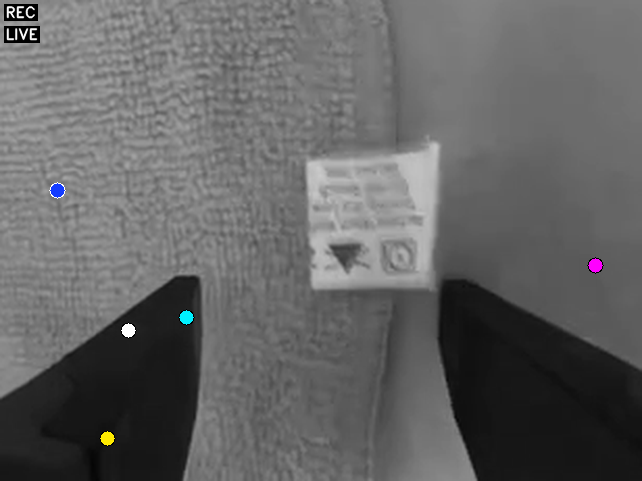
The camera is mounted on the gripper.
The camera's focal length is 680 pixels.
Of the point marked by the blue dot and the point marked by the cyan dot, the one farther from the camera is the point marked by the blue dot.
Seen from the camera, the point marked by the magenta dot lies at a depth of 10.3 cm.
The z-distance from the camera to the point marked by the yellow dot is 6.3 cm.
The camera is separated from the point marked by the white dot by 8.5 cm.
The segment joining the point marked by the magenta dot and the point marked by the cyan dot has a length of 6.0 cm.
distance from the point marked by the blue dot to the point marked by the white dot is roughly 5.1 cm
